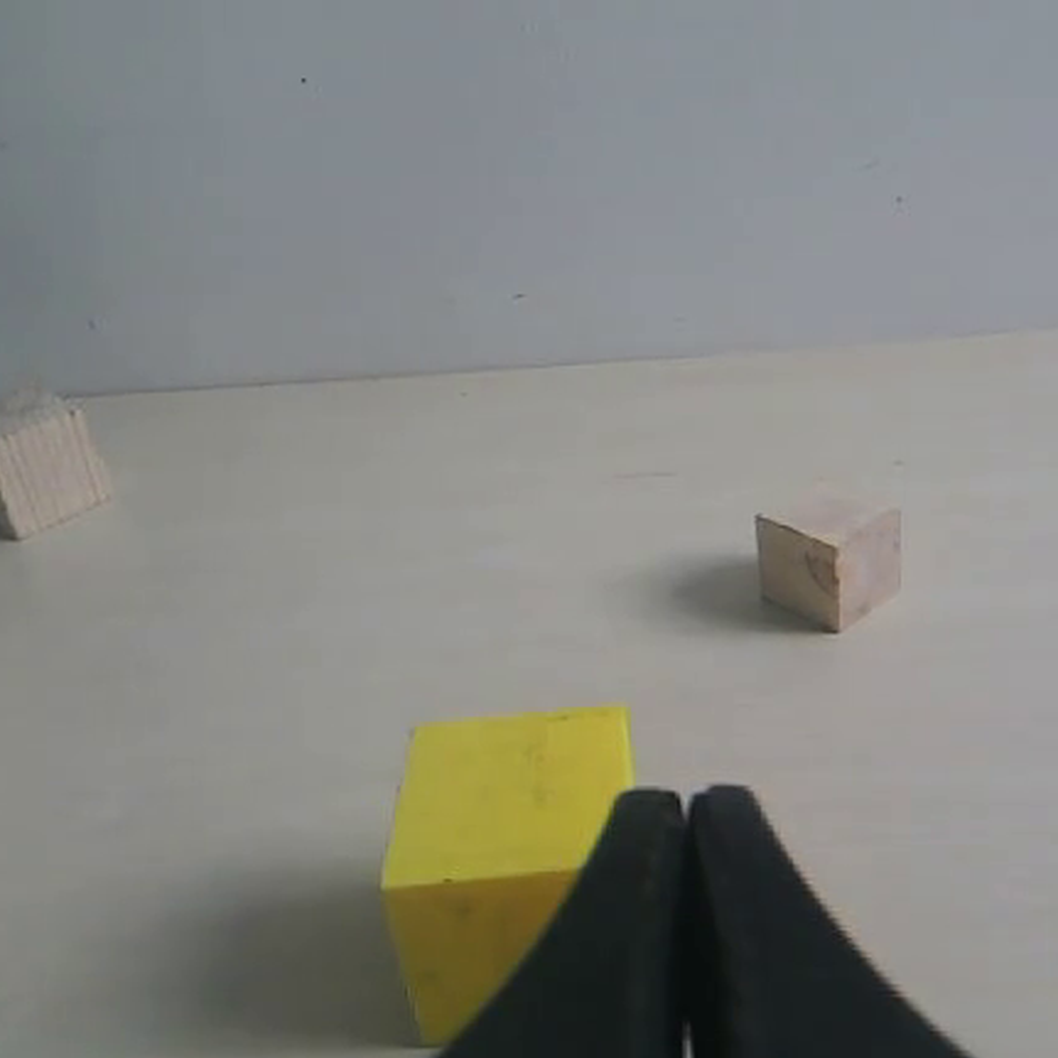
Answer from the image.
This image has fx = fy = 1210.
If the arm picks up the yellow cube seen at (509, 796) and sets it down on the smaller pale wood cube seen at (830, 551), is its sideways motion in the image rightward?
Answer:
yes
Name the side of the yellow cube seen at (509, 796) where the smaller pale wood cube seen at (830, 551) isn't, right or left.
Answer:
left
